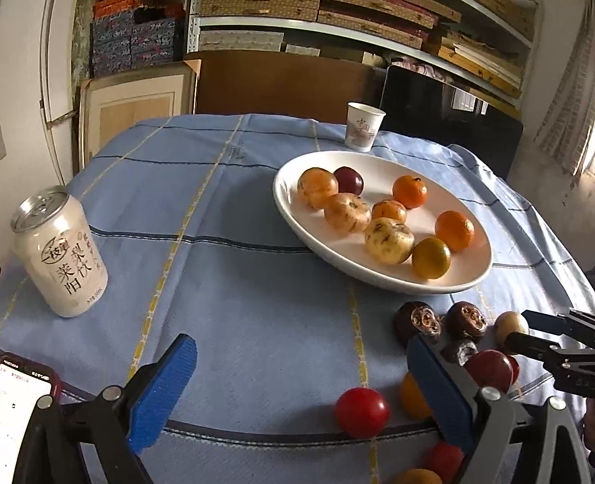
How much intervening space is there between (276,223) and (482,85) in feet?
5.362

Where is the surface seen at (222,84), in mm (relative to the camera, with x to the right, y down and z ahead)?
(-347, -741, 1082)

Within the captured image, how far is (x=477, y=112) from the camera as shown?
1101 mm

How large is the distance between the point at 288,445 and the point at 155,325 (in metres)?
0.124

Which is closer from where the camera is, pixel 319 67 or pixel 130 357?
pixel 130 357

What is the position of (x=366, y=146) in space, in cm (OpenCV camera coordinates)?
(13.1, -18.4, 48.8)

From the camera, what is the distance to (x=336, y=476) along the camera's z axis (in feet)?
0.368

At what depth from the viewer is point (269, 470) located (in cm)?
11.2

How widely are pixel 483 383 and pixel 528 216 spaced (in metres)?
0.510

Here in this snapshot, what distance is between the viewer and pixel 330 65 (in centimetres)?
108.2

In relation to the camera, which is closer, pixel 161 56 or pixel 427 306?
pixel 427 306

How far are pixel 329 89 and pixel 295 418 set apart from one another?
52.20 inches

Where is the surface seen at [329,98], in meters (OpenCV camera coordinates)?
(0.153, -0.698, 1.178)

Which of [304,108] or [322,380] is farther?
[304,108]

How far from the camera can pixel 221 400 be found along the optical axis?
0.464 feet

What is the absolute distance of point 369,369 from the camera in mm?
171

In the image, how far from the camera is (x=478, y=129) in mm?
1158

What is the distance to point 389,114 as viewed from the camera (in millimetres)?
1143

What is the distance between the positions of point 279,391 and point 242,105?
1.275 metres

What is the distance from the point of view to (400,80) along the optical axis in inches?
40.60

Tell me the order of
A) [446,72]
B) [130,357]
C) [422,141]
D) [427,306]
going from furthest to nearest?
[446,72] → [422,141] → [427,306] → [130,357]

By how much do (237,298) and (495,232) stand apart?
40.4 centimetres

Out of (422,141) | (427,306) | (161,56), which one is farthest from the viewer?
(161,56)
